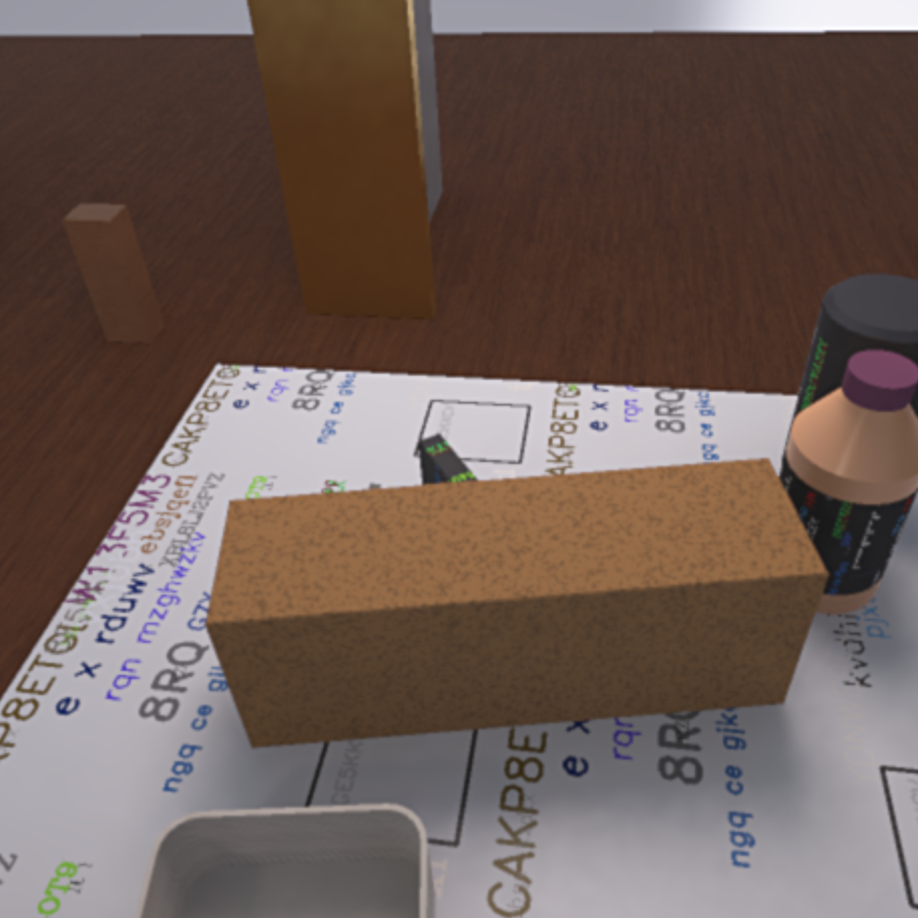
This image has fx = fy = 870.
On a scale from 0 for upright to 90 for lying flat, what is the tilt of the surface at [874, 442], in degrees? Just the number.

35

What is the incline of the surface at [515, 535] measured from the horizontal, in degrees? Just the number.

0

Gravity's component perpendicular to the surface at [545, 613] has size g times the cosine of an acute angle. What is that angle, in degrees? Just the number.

90

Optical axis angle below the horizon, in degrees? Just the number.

40

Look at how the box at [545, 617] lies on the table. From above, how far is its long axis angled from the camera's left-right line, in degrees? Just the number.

4

